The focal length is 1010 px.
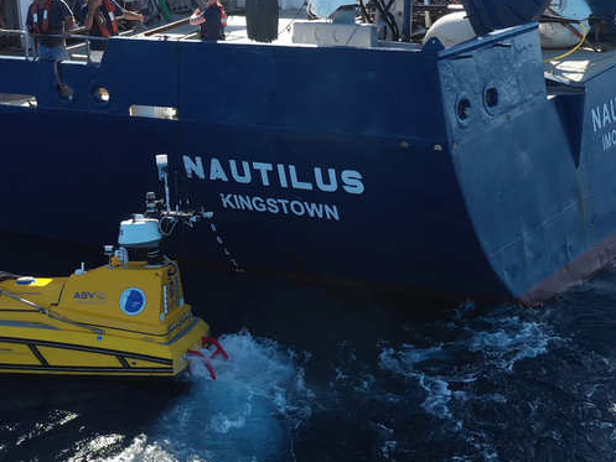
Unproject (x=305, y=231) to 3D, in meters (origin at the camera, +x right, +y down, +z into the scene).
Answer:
(-0.03, 0.00, 10.62)

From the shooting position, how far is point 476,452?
875cm

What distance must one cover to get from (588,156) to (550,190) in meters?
0.88

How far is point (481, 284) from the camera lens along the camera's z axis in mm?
10621

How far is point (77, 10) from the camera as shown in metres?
16.0

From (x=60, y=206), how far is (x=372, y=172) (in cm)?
420

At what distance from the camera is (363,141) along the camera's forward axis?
976 cm

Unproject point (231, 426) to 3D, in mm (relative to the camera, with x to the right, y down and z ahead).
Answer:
(-686, 1747, 9002)

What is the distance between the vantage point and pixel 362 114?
9730mm

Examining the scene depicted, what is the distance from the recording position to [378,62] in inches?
375

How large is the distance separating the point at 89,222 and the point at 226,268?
1.77 metres

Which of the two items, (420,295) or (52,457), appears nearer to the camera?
(52,457)

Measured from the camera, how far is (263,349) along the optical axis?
10.4 meters

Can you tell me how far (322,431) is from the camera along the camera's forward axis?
29.5ft

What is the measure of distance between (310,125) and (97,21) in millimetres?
3466

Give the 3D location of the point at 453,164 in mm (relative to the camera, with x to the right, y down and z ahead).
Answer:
(1358, -628, 9498)

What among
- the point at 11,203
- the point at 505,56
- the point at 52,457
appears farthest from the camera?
the point at 11,203

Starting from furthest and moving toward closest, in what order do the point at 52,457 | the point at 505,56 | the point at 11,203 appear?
the point at 11,203 → the point at 505,56 → the point at 52,457

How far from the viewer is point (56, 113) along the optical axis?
11241mm

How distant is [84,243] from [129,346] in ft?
10.8

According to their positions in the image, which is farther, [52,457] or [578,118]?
[578,118]

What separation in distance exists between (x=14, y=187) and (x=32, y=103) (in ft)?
3.80
